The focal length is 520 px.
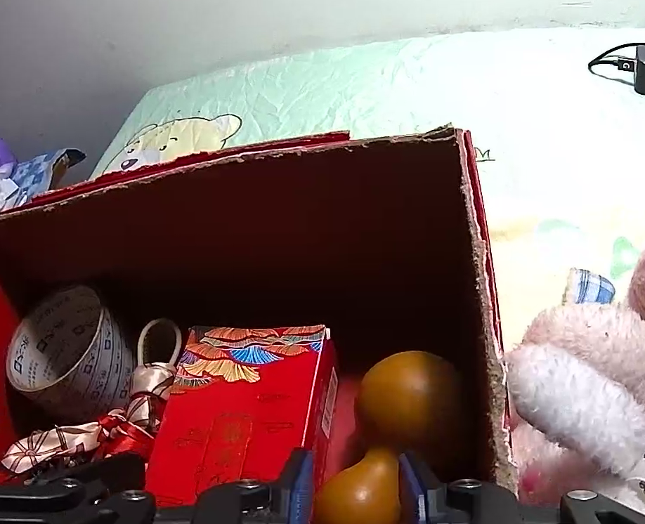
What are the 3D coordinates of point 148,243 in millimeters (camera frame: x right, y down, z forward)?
(-99, -12, 287)

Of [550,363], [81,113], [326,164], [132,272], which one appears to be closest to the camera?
[550,363]

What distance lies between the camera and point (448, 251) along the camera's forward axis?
26.6 centimetres

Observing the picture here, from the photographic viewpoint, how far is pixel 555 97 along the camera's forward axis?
442mm

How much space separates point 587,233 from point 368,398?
203 millimetres

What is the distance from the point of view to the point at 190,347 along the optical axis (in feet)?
0.921

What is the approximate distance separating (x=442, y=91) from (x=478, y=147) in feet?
0.322

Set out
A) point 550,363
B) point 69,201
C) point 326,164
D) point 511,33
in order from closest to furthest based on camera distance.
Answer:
point 550,363, point 326,164, point 69,201, point 511,33

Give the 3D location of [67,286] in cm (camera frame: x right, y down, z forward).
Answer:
(-17.1, 1.2, 32.3)

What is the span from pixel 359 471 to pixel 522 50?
18.90 inches

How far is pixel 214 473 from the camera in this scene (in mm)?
228

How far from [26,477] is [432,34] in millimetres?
586

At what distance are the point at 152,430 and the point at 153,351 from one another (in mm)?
53

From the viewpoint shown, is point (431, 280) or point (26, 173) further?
point (26, 173)

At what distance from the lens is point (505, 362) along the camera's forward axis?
0.469ft

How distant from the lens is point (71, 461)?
0.233 meters

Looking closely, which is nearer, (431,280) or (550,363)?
(550,363)

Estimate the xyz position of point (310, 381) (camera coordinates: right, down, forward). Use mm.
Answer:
(-6, 57, 249)

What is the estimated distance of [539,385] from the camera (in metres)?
0.133

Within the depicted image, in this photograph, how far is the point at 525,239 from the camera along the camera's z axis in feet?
1.104

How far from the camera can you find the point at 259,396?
25.2 centimetres

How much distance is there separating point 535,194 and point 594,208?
1.77 inches

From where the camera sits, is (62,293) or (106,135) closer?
(62,293)
